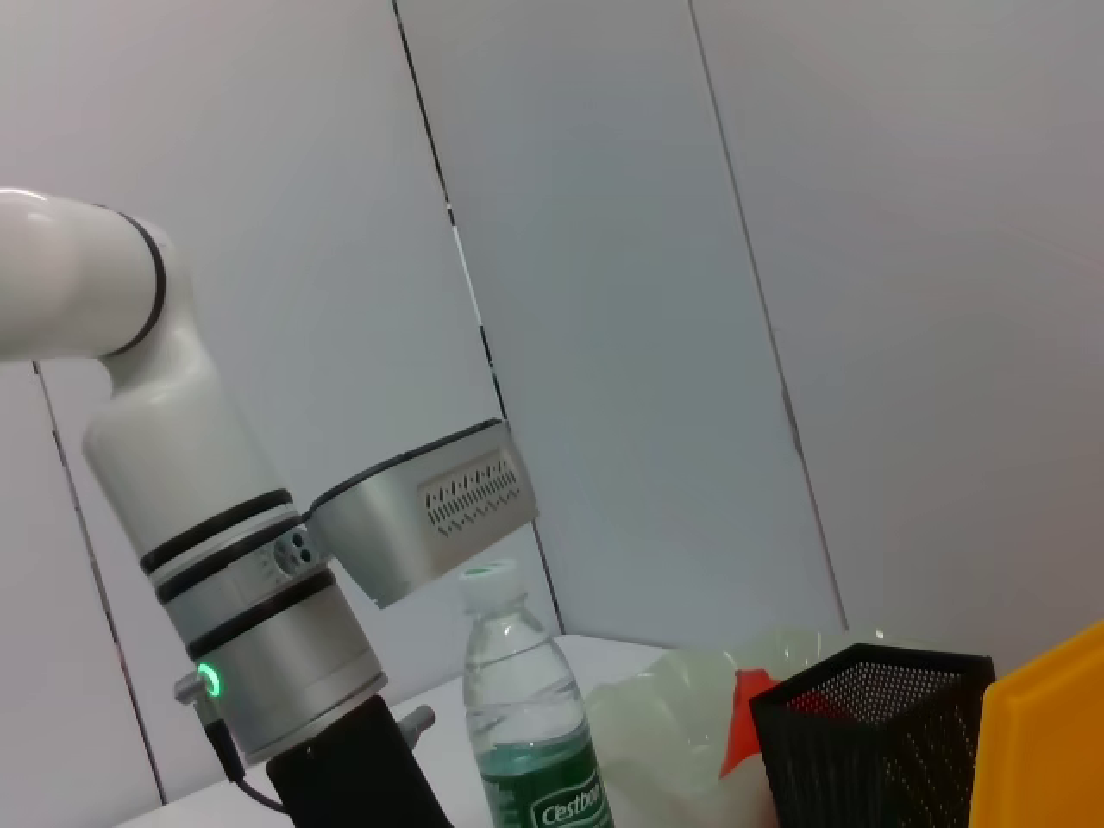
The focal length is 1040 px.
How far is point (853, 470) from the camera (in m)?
0.702
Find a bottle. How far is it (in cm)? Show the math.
Location: (523, 699)
Endpoints: (468, 716), (578, 688)
Size in the image = √((578 − 468)² + (716 − 688)²) = 114 px
Physical size ≈ 5.6 cm
Depth = focal length × physical size ÷ size in the image = 1040 × 5.6 ÷ 114 = 51.1 cm
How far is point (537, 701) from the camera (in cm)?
50.8
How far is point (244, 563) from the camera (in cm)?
40.5
